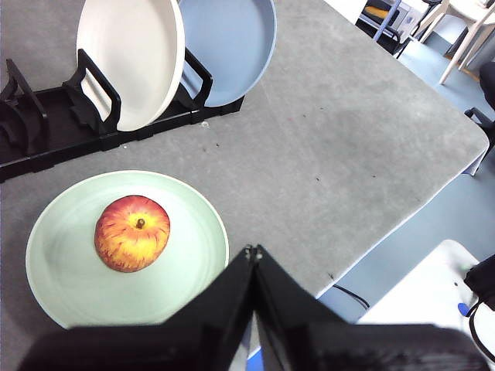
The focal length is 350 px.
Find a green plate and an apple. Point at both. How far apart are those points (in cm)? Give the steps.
Green plate: at (63, 270), depth ≈ 35.3 cm
Apple: at (132, 233), depth ≈ 33.1 cm
Gap across the image ≈ 8.7 cm
Depth gap = 35.3 − 33.1 = 2.2 cm
Total distance = √(gap across the image² + depth gap²) = √(8.7² + 2.2²) = 9.0 cm
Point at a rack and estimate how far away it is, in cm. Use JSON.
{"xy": [46, 127], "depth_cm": 38.6}
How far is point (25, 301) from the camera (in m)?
0.332
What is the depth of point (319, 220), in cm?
50.2
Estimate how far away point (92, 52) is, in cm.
47.6
